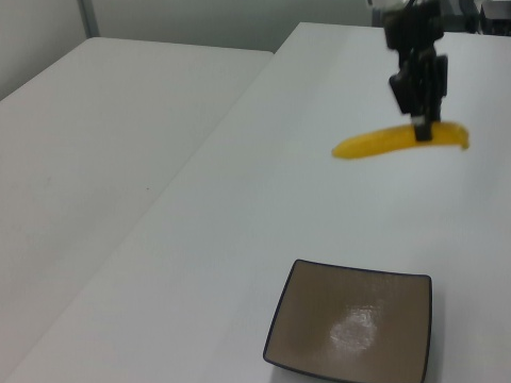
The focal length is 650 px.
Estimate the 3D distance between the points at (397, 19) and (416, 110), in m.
0.12
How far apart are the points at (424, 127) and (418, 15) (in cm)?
14.7
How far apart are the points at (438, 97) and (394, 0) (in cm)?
15.4
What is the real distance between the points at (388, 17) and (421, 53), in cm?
6.5
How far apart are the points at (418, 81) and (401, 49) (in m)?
0.05
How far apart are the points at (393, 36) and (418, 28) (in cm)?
3.5
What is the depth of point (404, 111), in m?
0.86
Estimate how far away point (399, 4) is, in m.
0.83
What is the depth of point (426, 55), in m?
0.87
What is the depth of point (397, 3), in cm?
82.8
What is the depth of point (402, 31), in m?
0.83
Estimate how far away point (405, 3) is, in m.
0.82
